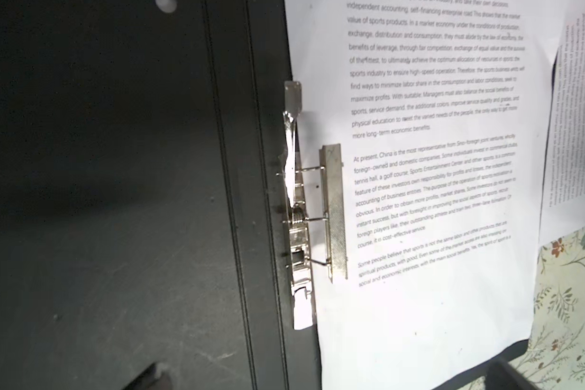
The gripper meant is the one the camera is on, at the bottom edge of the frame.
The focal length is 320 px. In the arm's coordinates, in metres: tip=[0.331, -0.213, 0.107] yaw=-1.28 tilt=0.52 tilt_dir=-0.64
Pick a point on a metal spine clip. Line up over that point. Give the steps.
Metal spine clip: at (314, 208)
Going straight down, the gripper lands at: (256, 271)
Error right in the picture ≈ 0.033 m
Error up in the picture ≈ 0.030 m
Picture right, in the arm's axes = (cos(yaw), sin(yaw)) = (cos(-1.28), sin(-1.28)) = (0.287, -0.958)
Picture up, in the arm's axes = (-sin(yaw), cos(yaw)) = (0.958, 0.287)
Move = error right · picture right + error up · picture up = 0.033 · (0.287, -0.958) + 0.030 · (0.958, 0.287) = (0.038, -0.023) m
Goal = tip + move = (0.331, -0.213) + (0.038, -0.023) = (0.369, -0.236) m
Distance to move = √(0.038² + (-0.023)²) = 0.044 m
Already lined up (within 0.02 m)? 0.044 ≥ 0.02, so no
